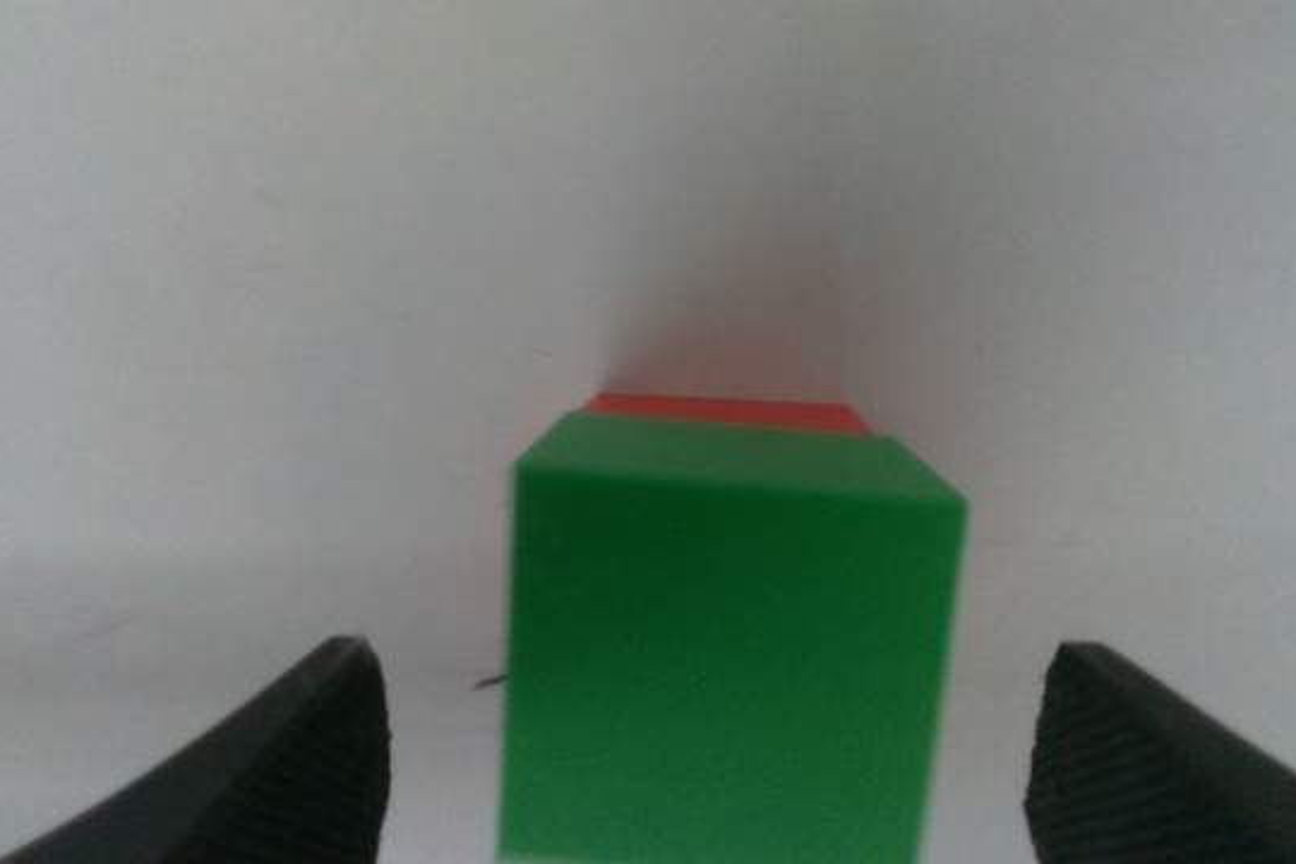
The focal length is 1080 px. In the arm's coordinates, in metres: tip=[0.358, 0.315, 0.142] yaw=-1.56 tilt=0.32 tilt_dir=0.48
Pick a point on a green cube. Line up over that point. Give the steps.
Green cube: at (735, 550)
Where the gripper would land: (724, 666)
Offset right in the picture ≈ 0.001 m
Offset up in the picture ≈ 0.015 m
Picture right, in the arm's axes = (cos(yaw), sin(yaw)) = (cos(-1.56), sin(-1.56)) = (0.011, -1.000)
Picture up, in the arm's axes = (-sin(yaw), cos(yaw)) = (1.000, 0.011)
Move = offset right * picture right + offset up * picture up = 0.001 * (0.011, -1.000) + 0.015 * (1.000, 0.011) = (0.015, -0.001) m
Goal = tip + move = (0.358, 0.315) + (0.015, -0.001) = (0.373, 0.314) m
Distance to move = sqrt(0.015^2 + (-0.001)^2) = 0.015 m
Lined up already (within 0.02 m)? 0.015 < 0.02, so yes
